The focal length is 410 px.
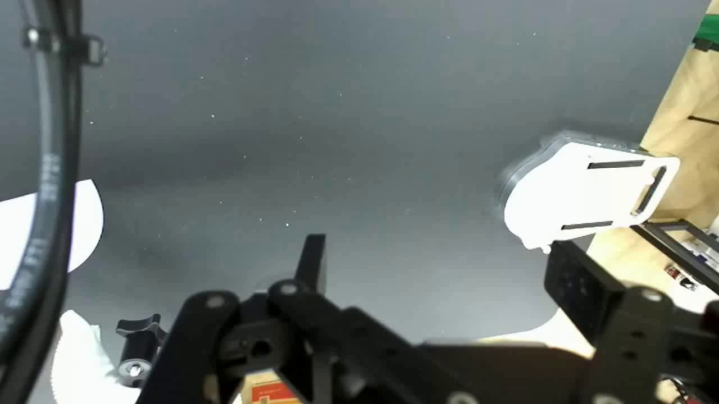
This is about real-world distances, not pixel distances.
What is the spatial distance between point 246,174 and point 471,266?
1.340ft

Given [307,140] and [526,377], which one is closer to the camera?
[526,377]

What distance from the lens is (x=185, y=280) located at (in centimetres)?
58.0

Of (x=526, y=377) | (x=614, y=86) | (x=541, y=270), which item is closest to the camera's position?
(x=526, y=377)

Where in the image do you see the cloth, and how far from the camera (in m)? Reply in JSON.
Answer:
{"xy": [81, 358], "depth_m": 0.339}

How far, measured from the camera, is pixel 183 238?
1.769 ft

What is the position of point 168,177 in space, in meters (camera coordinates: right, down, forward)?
(-0.228, -0.031, 0.487)

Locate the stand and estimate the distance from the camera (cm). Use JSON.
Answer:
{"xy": [137, 350], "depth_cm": 31.9}

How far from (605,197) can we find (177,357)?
0.695 meters

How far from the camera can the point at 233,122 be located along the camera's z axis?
0.466m

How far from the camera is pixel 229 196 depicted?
1.701ft

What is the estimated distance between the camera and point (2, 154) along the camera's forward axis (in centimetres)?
43.0

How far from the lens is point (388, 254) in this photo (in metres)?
0.641

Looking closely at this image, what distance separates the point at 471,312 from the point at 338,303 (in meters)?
0.266

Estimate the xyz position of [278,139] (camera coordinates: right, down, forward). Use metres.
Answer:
(-0.099, -0.077, 0.491)

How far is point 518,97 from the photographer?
20.97 inches

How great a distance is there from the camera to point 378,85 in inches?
18.89

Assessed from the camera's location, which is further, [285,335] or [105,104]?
[105,104]

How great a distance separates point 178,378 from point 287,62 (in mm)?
408
